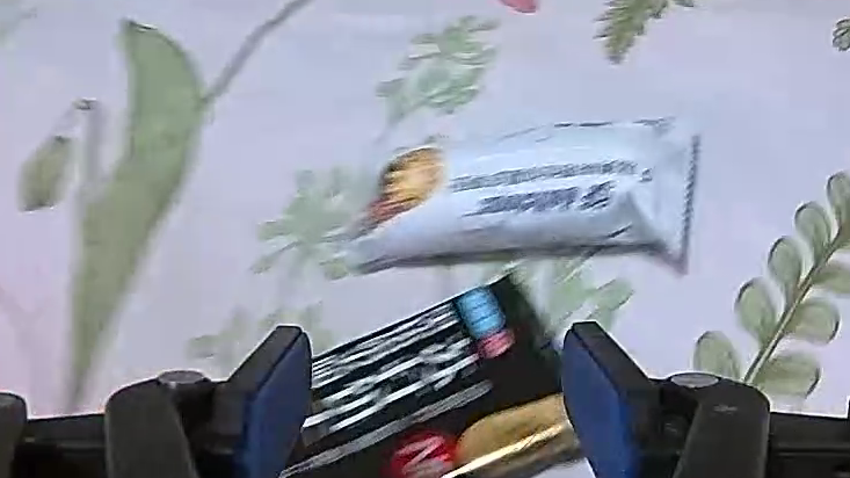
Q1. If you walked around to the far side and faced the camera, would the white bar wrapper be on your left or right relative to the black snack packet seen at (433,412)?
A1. left

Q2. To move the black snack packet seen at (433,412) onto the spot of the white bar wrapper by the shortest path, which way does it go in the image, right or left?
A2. right

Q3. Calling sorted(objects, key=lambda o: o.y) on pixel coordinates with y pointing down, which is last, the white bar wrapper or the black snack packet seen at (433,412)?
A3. the black snack packet

